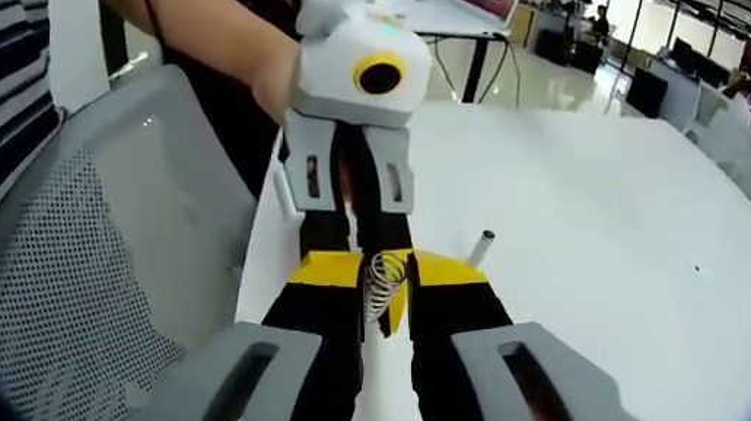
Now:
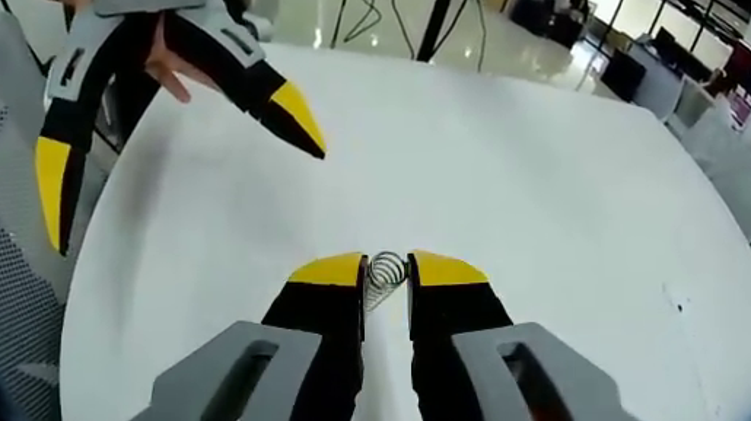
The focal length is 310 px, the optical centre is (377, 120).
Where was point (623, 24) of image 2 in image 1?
[641, 40]
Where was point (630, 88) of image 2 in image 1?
[655, 104]
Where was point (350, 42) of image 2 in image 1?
hidden
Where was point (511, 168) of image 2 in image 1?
[552, 178]
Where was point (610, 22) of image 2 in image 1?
[628, 41]
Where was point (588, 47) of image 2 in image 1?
[610, 70]
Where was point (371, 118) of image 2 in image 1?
[448, 151]
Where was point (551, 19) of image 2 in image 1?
[573, 48]
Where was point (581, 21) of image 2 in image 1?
[600, 45]
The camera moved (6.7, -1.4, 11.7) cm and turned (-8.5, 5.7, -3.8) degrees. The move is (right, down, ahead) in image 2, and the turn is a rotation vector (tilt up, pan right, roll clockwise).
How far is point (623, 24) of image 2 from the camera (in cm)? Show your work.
Match in image 1: (641, 40)
Lens distortion: too large to triangulate
Depth ≈ 383.2 cm
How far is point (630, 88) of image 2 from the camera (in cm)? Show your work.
Match in image 1: (655, 104)
Lens distortion: too large to triangulate
Depth ≈ 319.5 cm
